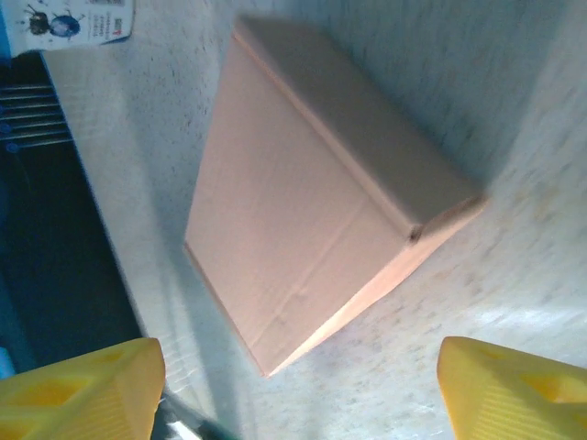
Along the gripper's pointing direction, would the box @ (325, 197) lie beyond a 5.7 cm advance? No
